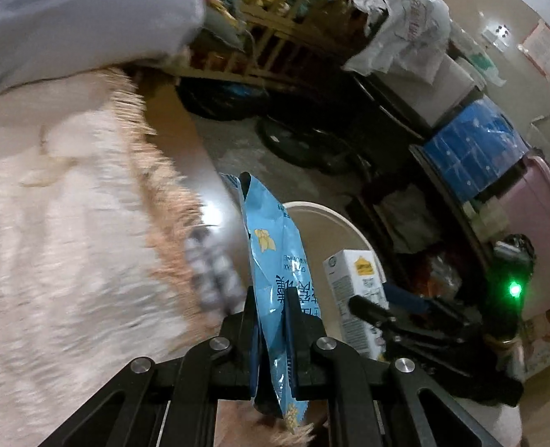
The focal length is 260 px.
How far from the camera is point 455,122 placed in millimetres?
729

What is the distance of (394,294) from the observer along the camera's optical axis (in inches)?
8.96

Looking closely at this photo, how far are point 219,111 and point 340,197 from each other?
680 millimetres

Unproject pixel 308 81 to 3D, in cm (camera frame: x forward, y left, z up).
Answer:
(113.7, -17.1, 71.4)

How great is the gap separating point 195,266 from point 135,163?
0.381ft

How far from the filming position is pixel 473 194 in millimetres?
715

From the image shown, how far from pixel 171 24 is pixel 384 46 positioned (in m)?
0.81

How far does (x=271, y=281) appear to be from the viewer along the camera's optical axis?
11.3 centimetres

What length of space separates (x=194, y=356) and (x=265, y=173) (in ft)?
3.23

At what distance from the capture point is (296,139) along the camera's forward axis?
1.21m

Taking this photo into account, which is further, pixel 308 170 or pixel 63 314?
pixel 308 170

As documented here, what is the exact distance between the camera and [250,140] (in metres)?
1.10

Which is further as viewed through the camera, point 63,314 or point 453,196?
point 453,196

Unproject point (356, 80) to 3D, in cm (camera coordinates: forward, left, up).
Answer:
(93.5, -34.8, 61.4)

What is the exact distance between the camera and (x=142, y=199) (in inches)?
7.84

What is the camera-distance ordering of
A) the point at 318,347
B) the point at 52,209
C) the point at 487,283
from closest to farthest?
the point at 318,347 < the point at 52,209 < the point at 487,283

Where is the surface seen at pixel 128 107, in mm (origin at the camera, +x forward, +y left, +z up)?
(235, 165, 134)

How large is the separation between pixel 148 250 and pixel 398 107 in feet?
3.48

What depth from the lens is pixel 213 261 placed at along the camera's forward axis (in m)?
0.19

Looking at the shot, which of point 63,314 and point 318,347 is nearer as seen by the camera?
point 318,347

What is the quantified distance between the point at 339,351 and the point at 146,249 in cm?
15.5

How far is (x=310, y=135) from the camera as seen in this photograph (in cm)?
127.0

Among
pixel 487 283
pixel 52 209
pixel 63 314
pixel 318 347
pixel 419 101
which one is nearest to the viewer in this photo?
pixel 318 347
